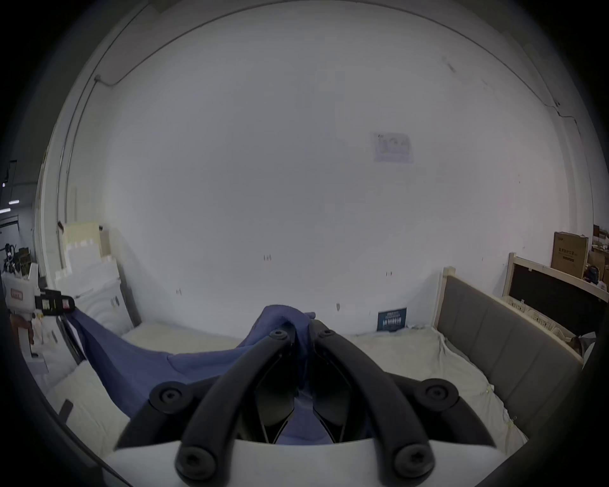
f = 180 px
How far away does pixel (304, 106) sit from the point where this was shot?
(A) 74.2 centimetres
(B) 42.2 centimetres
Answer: A
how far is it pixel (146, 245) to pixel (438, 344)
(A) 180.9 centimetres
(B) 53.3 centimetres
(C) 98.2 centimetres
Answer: A
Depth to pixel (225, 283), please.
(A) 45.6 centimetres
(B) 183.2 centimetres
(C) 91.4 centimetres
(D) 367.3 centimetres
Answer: C
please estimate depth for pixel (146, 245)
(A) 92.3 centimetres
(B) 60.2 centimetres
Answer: A
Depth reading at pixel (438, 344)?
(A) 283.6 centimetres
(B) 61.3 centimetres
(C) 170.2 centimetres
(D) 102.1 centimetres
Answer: B
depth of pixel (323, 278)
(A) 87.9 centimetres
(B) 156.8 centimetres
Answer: A
